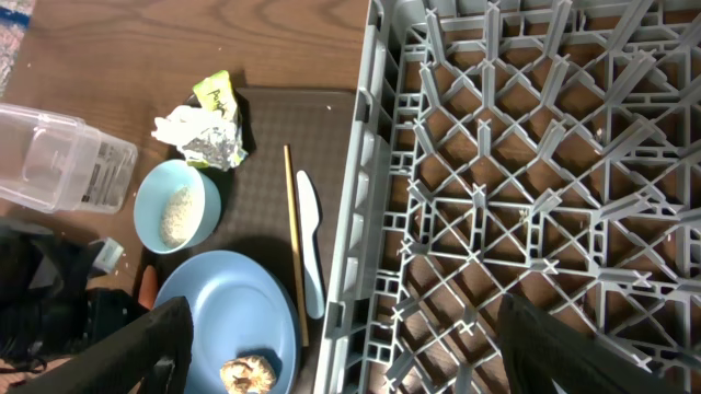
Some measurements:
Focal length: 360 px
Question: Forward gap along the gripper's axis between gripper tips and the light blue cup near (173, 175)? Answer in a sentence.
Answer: The gripper's remaining advance to be level with the light blue cup near (173, 175) is 36.9 cm.

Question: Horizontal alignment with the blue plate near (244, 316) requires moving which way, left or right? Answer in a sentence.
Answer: Relative to the end effector, the blue plate near (244, 316) falls on the left.

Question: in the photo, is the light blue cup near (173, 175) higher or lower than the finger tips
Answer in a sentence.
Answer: In the photo, the light blue cup near (173, 175) appears higher than the finger tips.

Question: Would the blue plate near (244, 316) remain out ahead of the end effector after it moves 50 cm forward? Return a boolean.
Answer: false

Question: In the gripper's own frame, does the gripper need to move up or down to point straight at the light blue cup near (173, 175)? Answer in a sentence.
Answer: For pointing at the light blue cup near (173, 175), the required vertical shift in the gripper's frame is down.

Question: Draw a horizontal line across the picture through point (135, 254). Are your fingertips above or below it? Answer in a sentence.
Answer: In the picture, the fingertips are below point (135, 254).

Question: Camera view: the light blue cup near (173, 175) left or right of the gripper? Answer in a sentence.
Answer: To reach the light blue cup near (173, 175), the hand has to go left.

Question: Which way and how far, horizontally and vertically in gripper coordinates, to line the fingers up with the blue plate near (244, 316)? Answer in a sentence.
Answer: To line the gripper up with the blue plate near (244, 316) in its own frame, it should move 12.6 cm left and 24.1 cm down.

